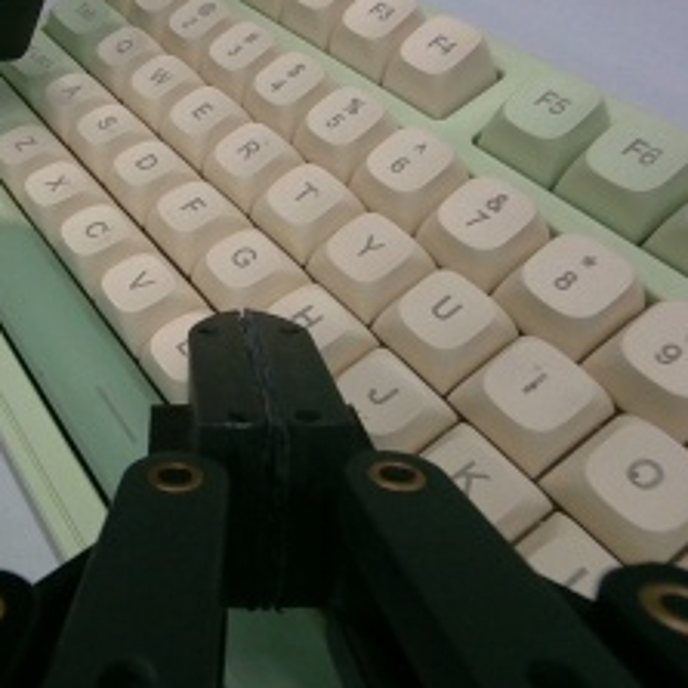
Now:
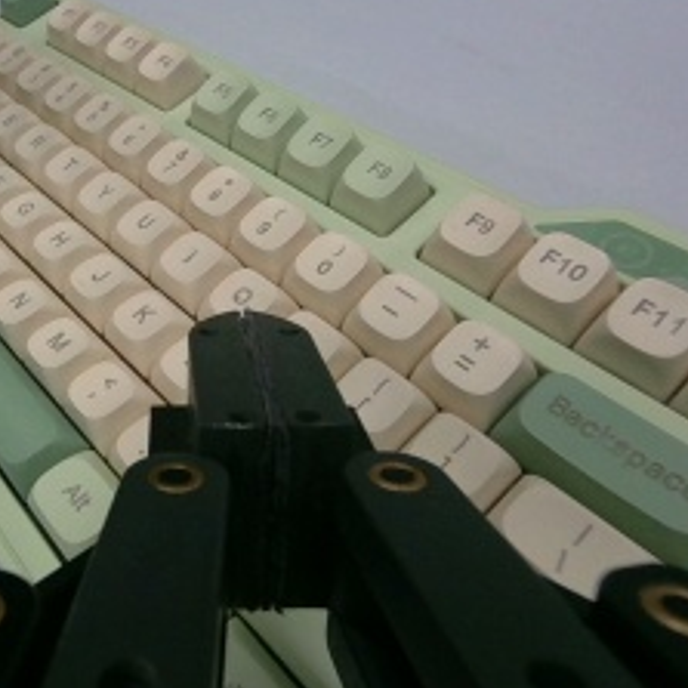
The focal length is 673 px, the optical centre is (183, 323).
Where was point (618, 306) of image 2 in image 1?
out of view
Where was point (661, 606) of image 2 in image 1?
on the gripper
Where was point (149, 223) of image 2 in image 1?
[453, 313]
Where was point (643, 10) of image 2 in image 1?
out of view
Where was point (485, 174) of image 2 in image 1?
out of view
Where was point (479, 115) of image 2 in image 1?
out of view
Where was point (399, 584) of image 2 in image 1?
on the gripper
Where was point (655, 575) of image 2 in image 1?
on the gripper
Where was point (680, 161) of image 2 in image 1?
out of view
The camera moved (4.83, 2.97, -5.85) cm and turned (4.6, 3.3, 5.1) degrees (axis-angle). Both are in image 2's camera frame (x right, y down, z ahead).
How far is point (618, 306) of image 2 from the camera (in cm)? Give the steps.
In image 1: out of view, so can't triangulate
Depth ~ 12.5 cm
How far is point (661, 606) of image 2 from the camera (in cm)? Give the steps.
In image 1: it moves with the camera, so can't triangulate
Depth ~ 5.5 cm
